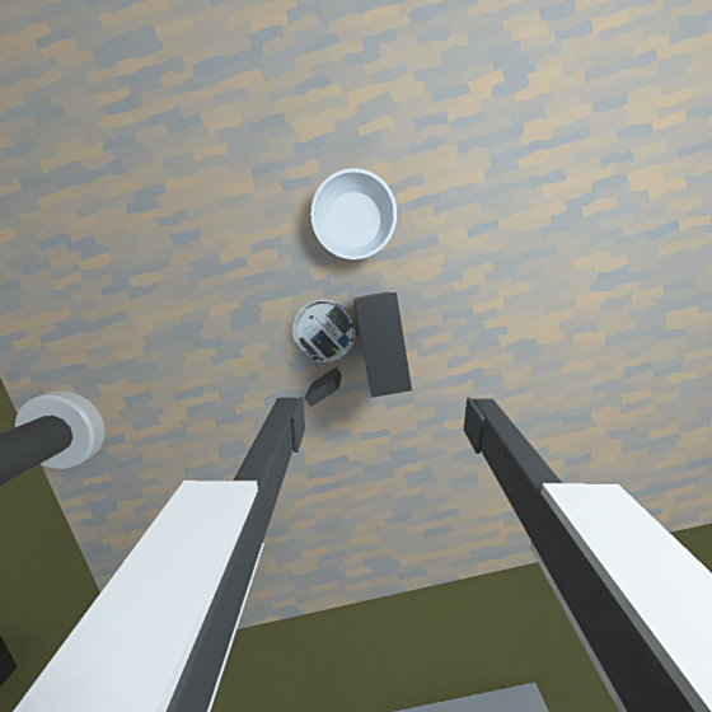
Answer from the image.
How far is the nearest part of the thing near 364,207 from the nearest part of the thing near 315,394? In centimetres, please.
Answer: 12 cm
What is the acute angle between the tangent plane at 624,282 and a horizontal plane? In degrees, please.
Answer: 0 deg
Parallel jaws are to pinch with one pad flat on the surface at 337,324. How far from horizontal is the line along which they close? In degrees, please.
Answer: 90 deg
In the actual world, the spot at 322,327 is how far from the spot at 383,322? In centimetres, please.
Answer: 13 cm
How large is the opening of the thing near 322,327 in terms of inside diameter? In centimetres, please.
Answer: 7 cm
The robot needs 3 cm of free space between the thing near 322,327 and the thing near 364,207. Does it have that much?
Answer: Yes
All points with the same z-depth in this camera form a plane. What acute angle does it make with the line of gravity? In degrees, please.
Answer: 79 deg
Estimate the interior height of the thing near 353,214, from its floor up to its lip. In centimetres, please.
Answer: 3 cm
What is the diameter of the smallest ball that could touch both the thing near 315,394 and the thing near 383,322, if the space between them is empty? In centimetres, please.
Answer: 3 cm
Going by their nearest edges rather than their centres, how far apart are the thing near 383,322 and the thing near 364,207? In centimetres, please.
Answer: 4 cm
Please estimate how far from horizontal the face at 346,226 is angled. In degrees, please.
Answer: 0 deg
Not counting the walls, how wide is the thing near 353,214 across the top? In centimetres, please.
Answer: 8 cm
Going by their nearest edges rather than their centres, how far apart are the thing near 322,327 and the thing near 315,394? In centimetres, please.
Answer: 1 cm
